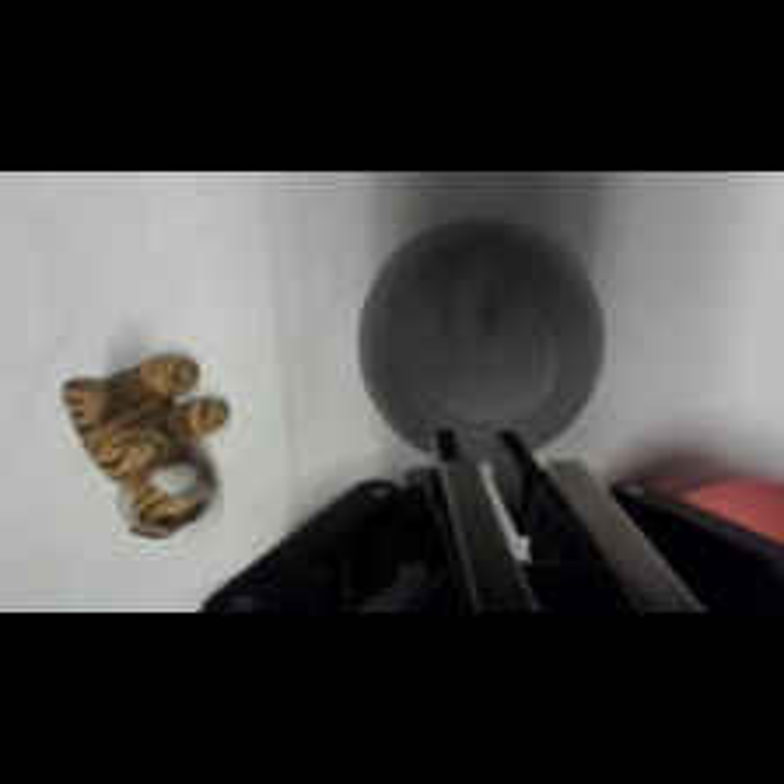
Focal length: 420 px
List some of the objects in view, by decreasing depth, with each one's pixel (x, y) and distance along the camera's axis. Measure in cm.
1. tiger plush toy: [131, 425], 29.8 cm
2. gray bowl: [474, 330], 24.7 cm

